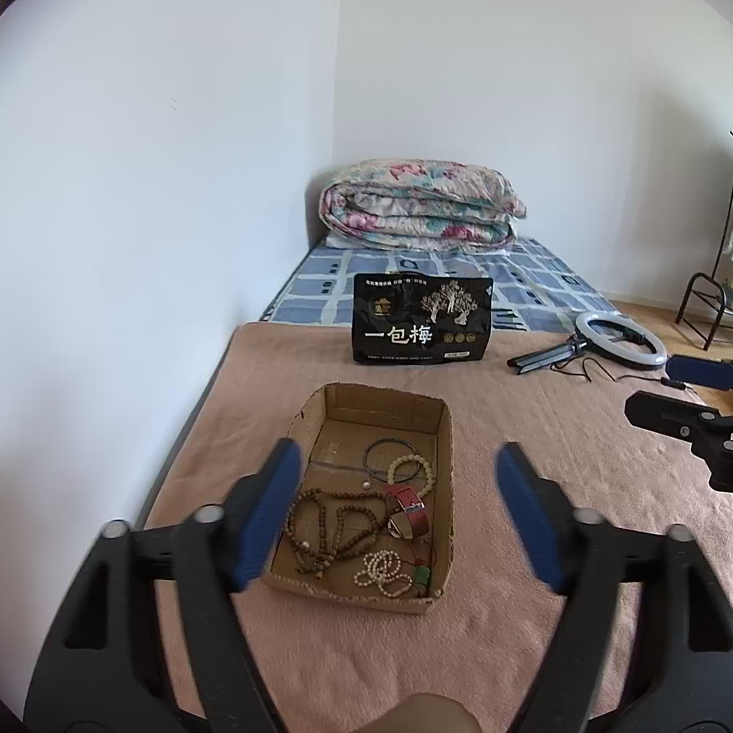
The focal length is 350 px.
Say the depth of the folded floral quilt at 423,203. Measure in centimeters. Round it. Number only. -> 114
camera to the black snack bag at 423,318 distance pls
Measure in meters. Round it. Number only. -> 0.57
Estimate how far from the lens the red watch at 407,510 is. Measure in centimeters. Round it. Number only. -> 30
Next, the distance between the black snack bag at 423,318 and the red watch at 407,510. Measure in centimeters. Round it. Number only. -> 34
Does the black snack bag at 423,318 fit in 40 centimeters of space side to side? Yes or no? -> Yes
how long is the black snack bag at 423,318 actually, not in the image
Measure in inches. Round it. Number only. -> 9
